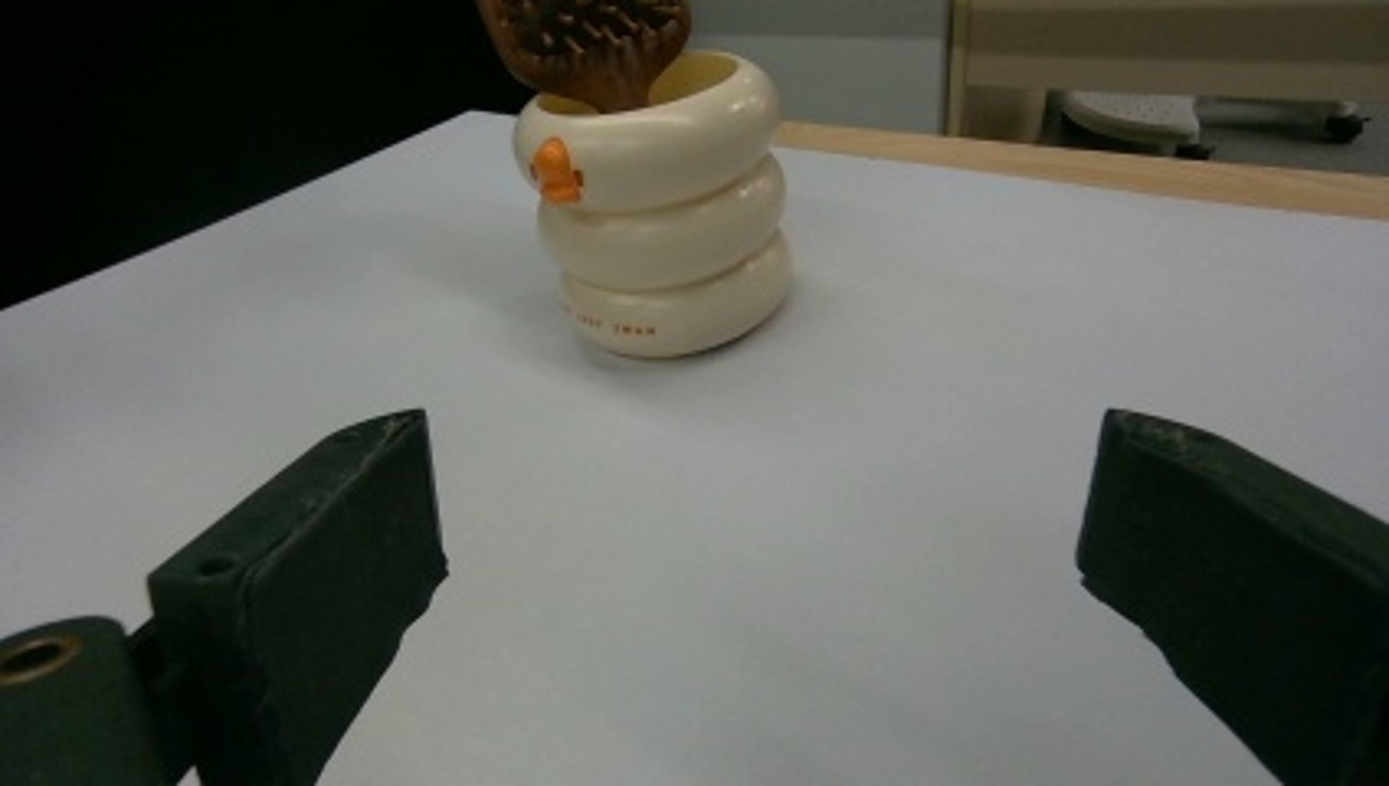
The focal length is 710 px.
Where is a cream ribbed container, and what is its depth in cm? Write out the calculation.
Position in the image: (656, 181)
Opposite edges: (641, 111), (710, 347)
Span in pixels = sqrt((710 - 641)^2 + (347 - 111)^2) = 246 px
Physical span: about 9.2 cm
Distance from the camera = focal length * physical span / span in pixels = 710 * 9.2 / 246 = 26.6 cm
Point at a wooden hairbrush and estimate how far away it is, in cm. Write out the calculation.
Position in the image: (584, 50)
Opposite edges: (502, 57), (676, 57)
Span in pixels = 676 - 502 = 174 px
Physical span: about 6.6 cm
Distance from the camera = focal length * physical span / span in pixels = 710 * 6.6 / 174 = 26.9 cm
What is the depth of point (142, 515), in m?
0.27
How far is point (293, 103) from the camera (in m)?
0.83
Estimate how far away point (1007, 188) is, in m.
0.37
